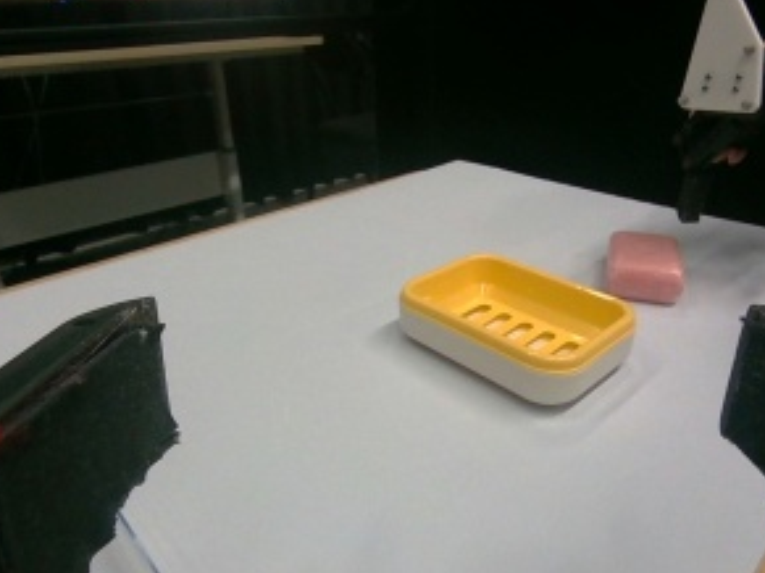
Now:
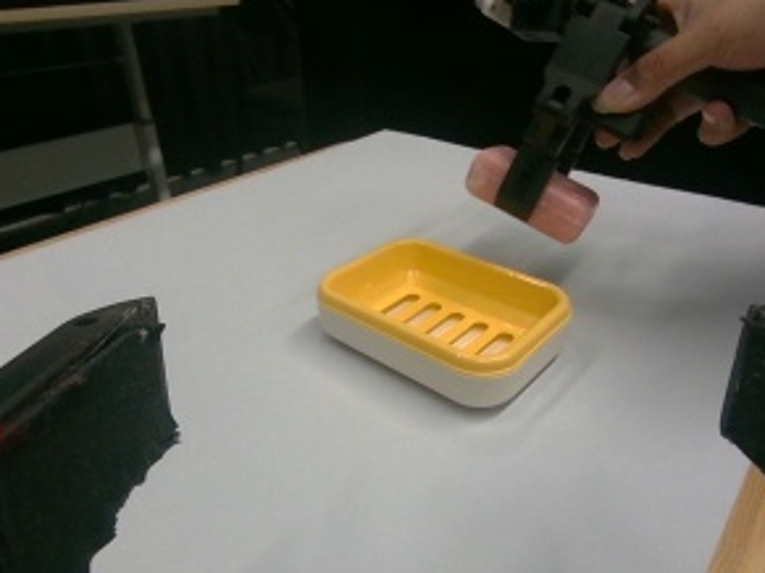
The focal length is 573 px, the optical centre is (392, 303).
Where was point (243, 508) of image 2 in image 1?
[333, 473]
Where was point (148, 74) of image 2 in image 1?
[232, 107]
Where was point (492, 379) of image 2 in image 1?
[561, 377]
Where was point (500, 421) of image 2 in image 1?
[566, 418]
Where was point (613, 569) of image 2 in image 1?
[671, 549]
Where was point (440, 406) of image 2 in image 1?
[509, 402]
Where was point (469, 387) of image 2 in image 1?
[538, 384]
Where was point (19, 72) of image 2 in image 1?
[120, 103]
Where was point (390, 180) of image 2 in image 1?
[463, 205]
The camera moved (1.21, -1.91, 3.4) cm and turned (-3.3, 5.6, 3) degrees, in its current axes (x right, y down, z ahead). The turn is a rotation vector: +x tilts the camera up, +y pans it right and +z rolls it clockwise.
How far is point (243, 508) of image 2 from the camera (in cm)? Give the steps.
Same point in image 1: (333, 473)
Lens distortion: small
With the camera's turn undone = (333, 473) rotated by (3.3, -5.6, -3) degrees = (285, 444)
Disparity in y = 444 - 508 = -64 px
Pixels from centre = 444 - 303 = 141 px
Depth = (focal length * move down - pixels from centre * move ahead) / disparity = (573 * (-1.91) - 141 * 3.4) / (-64) = (-1094.43 - 479.4) / (-64) = -1573.83 / (-64) = 24.6 cm
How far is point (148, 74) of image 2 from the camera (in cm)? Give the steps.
Same point in image 1: (232, 107)
Lens distortion: small
With the camera's turn undone = (232, 107) rotated by (3.3, -5.6, -3) degrees = (154, 73)
Disparity in x = 154 - 148 = 6 px, too small to triangulate
Estimated depth ~ 205.6 cm
